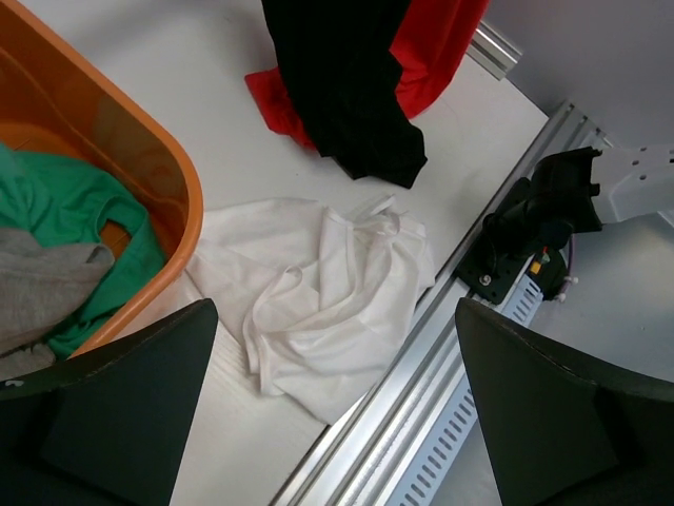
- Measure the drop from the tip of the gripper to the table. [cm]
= 28.2
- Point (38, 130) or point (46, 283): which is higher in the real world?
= point (46, 283)
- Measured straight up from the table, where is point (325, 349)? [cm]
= 4.2
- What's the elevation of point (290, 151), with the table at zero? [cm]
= 0.0
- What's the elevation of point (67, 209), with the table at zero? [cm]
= 3.8
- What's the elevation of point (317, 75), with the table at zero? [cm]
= 8.3
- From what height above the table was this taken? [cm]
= 42.2
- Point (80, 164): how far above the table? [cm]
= 4.0
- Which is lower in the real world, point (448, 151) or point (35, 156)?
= point (448, 151)
